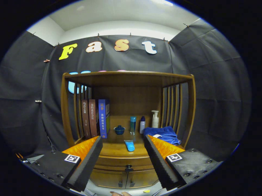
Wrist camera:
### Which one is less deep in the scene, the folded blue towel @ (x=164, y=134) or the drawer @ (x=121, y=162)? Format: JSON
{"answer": "drawer"}

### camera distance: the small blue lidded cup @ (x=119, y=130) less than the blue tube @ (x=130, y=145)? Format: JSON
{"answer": false}

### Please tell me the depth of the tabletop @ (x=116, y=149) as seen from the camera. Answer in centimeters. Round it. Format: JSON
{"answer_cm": 34}

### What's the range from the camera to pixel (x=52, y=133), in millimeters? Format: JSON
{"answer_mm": 792}

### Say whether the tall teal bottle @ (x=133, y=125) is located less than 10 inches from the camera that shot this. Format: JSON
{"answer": false}

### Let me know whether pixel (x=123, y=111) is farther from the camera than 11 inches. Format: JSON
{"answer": true}

